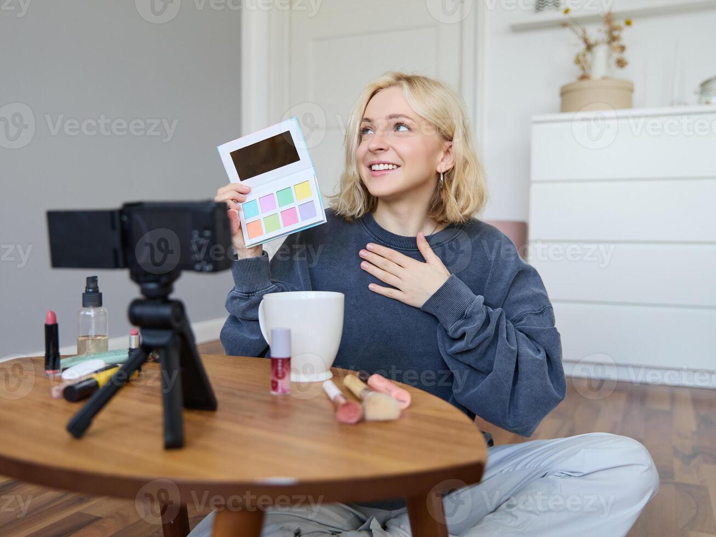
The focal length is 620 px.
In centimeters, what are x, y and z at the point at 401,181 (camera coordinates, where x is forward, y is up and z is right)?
(117, 16, 8)

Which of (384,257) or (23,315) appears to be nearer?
(384,257)

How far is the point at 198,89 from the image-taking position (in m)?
3.32

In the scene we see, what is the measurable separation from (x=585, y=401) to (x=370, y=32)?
2.40 m

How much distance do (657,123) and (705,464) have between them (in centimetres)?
153

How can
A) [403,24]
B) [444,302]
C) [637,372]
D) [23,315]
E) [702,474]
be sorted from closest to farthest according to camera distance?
[444,302] → [702,474] → [23,315] → [637,372] → [403,24]

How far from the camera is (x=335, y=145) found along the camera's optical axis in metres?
3.78

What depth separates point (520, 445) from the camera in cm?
104

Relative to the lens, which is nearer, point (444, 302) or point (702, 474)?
point (444, 302)

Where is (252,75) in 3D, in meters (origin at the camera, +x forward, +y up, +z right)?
(3.72, 1.16, -0.63)

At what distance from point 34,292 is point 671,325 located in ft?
8.74

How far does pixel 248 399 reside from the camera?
0.67m

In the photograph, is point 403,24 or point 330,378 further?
point 403,24

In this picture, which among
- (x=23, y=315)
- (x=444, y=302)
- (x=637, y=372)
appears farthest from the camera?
(x=637, y=372)

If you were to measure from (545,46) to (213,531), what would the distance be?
10.7ft

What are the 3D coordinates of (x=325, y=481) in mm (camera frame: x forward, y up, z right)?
(455, -155, -24)

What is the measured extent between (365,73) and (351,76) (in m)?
0.09

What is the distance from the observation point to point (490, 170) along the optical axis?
136 inches

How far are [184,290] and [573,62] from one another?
91.9 inches

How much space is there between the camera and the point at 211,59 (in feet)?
11.2

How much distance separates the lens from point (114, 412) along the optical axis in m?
0.61

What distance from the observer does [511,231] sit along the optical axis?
2858 mm

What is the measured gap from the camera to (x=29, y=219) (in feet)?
7.74
